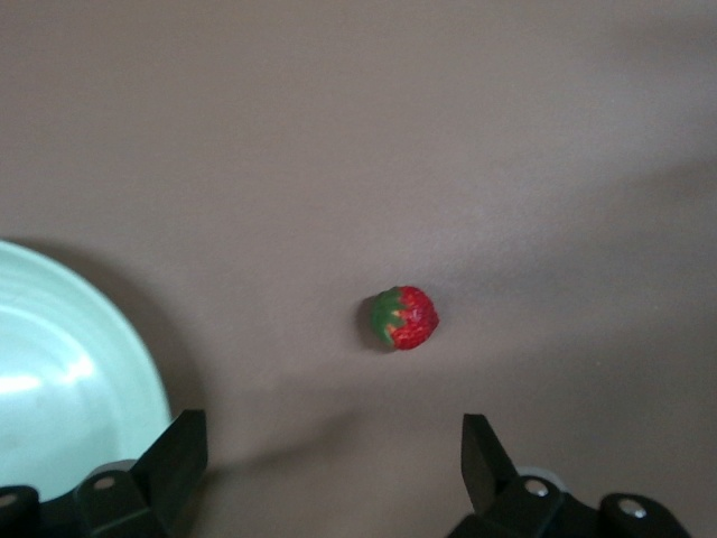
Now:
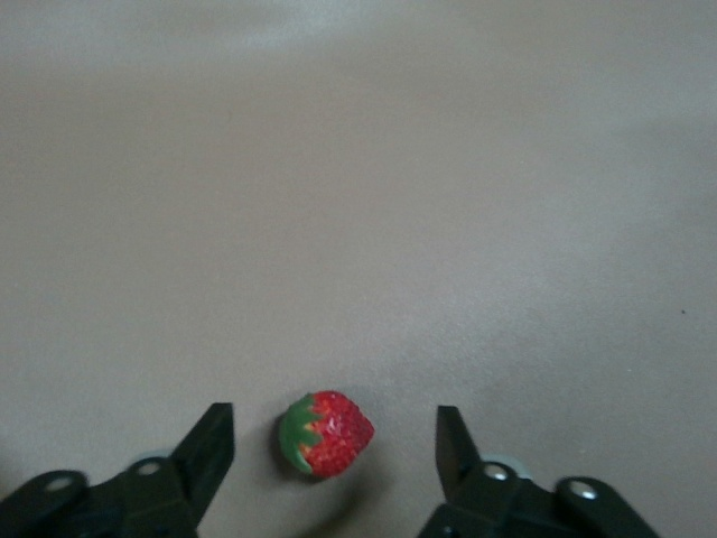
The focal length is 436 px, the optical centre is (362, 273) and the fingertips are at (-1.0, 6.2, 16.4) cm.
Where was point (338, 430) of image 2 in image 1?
[418, 319]
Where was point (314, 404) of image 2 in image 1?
[401, 296]
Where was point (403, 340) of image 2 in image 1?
[472, 252]
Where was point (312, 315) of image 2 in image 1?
[400, 220]
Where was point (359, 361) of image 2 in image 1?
[433, 265]
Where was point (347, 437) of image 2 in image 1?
[424, 325]
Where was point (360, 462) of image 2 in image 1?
[428, 343]
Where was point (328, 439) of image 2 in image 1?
[410, 325]
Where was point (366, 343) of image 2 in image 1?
[442, 251]
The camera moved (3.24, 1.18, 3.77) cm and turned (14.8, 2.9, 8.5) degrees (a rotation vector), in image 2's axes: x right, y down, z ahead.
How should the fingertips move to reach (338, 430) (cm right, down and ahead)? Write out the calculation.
Same point in image 1: (418, 319)
Lens distortion: small
With the camera's turn undone = (418, 319) rotated by (-14.8, -2.9, -8.5) degrees = (414, 430)
Shift in x = 414 - 338 = 76 px
Pixels from centre = 414 - 362 = 52 px
Depth = (focal length * move right - pixels from centre * move ahead) / shift = (436 * 3.24 - 52 * 3.77) / 76 = (1412.64 - 196.04) / 76 = 1216.6 / 76 = 16.0 cm
Right of the camera = (x - centre x) * depth / focal length = (338 - 362) * 16.0 / 436 = -0.9 cm
Down from the camera = (y - centre y) * depth / focal length = (430 - 273) * 16.0 / 436 = 5.8 cm
Offset = (right, down, depth) - fingertips = (-0.9, 5.8, 16.0) - (-1.0, 6.2, 16.4) = (0.1, -0.4, -0.4) cm
Would closing now pinch that exact spot? yes
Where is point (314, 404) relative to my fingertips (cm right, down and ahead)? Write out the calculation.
Same point in image 1: (401, 296)
Lens distortion: small
With the camera's turn undone = (401, 296) rotated by (-14.8, -2.9, -8.5) degrees = (392, 408)
Shift in x = 392 - 314 = 78 px
Pixels from centre = 392 - 362 = 30 px
Depth = (focal length * move right - pixels from centre * move ahead) / shift = (436 * 3.24 - 30 * 3.77) / 78 = (1412.64 - 113.1) / 78 = 1299.54 / 78 = 16.7 cm
Right of the camera = (x - centre x) * depth / focal length = (314 - 362) * 16.7 / 436 = -1.8 cm
Down from the camera = (y - centre y) * depth / focal length = (404 - 273) * 16.7 / 436 = 5.0 cm
Offset = (right, down, depth) - fingertips = (-1.8, 5.0, 16.7) - (-1.0, 6.2, 16.4) = (-0.8, -1.2, 0.3) cm
Would closing now pinch that exact spot? maybe
